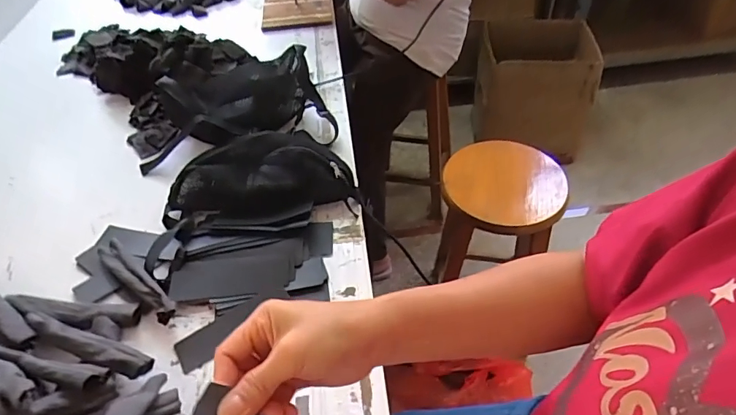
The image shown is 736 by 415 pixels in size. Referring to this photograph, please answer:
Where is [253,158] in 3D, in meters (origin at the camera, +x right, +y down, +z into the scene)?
(-0.178, -0.077, 0.729)

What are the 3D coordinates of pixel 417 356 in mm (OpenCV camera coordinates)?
(39, 118, 371)

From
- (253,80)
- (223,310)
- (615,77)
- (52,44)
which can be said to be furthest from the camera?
(615,77)

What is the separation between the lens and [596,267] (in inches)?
15.04

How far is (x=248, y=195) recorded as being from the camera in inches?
29.10

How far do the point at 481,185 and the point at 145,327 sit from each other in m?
0.78

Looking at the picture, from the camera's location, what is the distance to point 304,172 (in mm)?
723

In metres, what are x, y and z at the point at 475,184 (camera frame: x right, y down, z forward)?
(0.254, -0.054, 1.105)

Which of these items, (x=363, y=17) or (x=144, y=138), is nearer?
(x=144, y=138)

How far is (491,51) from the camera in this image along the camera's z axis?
6.297ft

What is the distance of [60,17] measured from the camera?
125.6 centimetres

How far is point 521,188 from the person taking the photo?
1139 mm

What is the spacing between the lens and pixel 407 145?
6.350 ft

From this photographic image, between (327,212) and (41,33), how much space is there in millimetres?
1010

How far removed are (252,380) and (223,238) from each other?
1.268ft

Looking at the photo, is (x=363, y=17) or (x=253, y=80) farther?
(x=363, y=17)

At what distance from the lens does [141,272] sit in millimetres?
622

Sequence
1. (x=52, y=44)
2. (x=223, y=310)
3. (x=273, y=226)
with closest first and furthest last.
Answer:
(x=223, y=310) → (x=273, y=226) → (x=52, y=44)

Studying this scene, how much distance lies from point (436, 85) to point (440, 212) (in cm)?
46.1

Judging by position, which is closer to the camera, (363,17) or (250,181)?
(250,181)

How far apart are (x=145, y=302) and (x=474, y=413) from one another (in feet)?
1.45

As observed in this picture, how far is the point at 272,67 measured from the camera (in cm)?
89.0
